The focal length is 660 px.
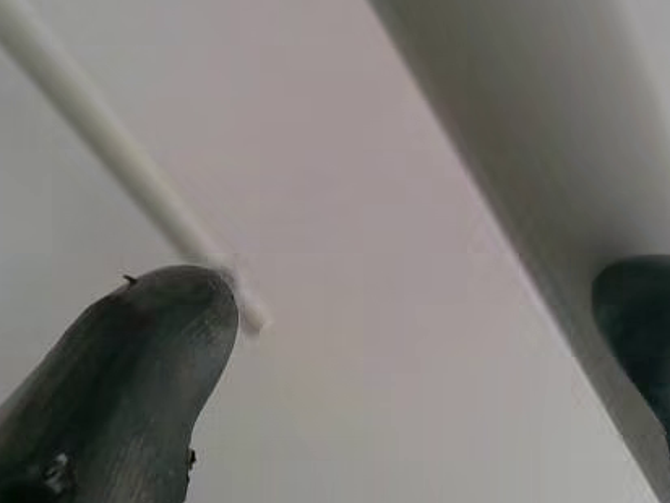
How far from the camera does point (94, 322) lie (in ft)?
0.247

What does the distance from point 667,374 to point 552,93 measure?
41 millimetres

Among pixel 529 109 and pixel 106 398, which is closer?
pixel 106 398

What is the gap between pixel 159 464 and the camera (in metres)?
0.073

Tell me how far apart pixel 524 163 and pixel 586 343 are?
2.8 cm

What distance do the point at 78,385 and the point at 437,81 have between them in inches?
2.45

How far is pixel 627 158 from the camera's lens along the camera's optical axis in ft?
0.317

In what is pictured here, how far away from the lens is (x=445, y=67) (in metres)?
0.093

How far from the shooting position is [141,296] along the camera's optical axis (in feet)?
0.269

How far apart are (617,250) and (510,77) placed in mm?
32

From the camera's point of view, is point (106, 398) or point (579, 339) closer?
point (106, 398)

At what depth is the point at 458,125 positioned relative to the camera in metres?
0.098

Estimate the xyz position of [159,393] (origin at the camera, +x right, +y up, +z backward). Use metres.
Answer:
(-0.019, -0.016, -0.074)

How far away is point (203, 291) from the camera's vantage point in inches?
3.53

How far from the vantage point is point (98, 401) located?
6.7 cm

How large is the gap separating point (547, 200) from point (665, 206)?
0.022 metres

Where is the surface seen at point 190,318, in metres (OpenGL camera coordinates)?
(-0.018, -0.008, -0.083)

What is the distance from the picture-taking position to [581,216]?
98 mm

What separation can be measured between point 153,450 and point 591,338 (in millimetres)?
62

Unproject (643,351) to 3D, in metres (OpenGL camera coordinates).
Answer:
(0.040, -0.013, -0.084)
